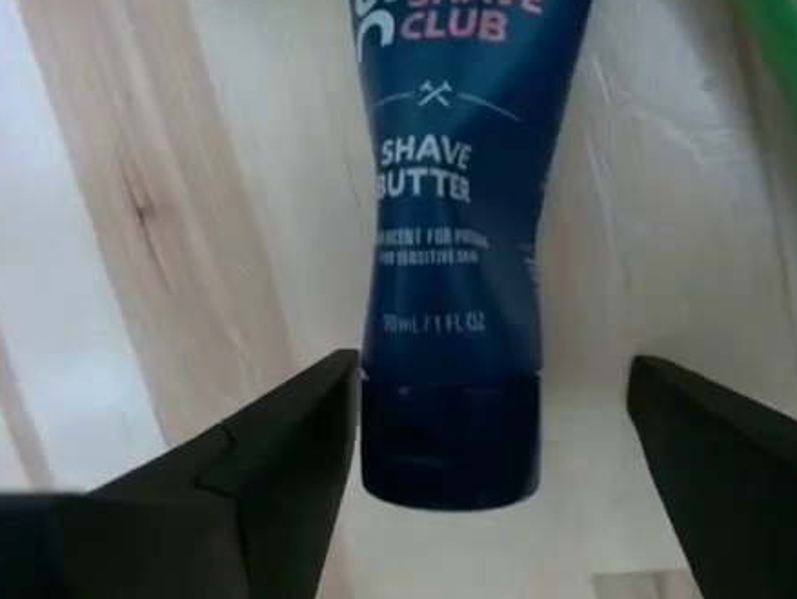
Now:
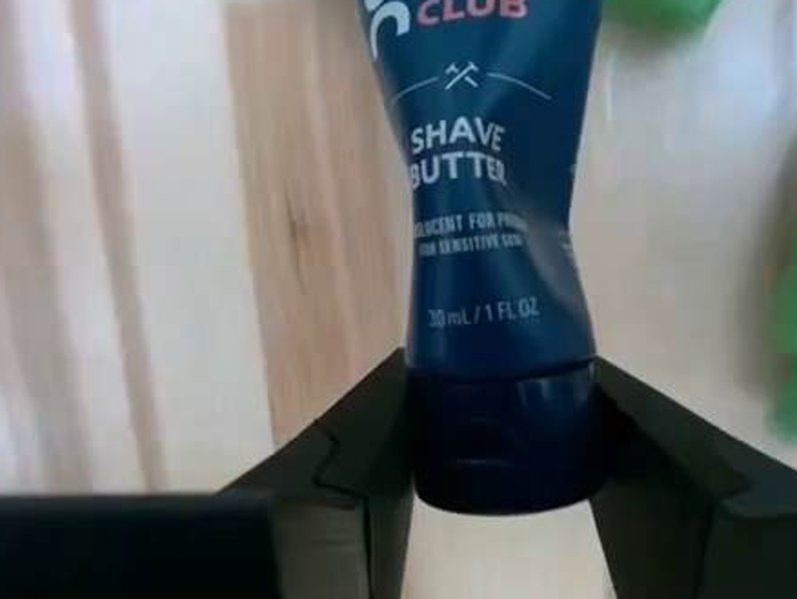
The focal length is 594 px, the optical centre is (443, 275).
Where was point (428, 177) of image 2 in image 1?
moved
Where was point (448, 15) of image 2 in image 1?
moved
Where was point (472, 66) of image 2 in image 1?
moved
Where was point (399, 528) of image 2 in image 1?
on the gripper
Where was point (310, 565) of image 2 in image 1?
on the gripper
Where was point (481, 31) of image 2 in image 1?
moved
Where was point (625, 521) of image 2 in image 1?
on the gripper
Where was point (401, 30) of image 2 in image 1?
moved
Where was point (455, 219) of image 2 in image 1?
moved
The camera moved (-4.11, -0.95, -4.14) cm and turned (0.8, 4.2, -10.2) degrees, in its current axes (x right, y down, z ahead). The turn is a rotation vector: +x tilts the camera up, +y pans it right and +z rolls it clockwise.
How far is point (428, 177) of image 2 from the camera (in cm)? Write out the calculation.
Match in image 1: it moved, so can't triangulate
Depth ~ 7.9 cm
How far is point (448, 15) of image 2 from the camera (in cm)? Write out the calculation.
Match in image 1: it moved, so can't triangulate
Depth ~ 7.6 cm
